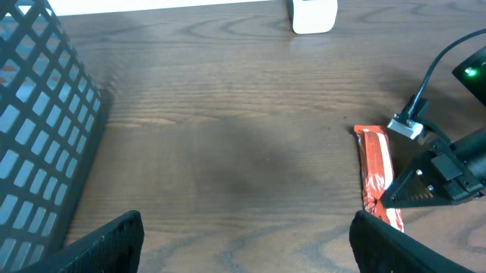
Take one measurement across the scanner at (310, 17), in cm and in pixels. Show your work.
Physical size ≈ 9.4 cm
Endpoints: (289, 17), (336, 17)
Size in the image = 336 - 289 = 47 px
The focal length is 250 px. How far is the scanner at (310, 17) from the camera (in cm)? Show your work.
Depth = focal length * physical size / size in the image = 250 * 9.4 / 47 = 50.0 cm
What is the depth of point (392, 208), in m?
0.329
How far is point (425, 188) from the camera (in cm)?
28.7
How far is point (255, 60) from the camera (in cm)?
49.2
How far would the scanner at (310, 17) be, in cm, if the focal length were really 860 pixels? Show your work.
Depth = focal length * physical size / size in the image = 860 * 9.4 / 47 = 172.0 cm
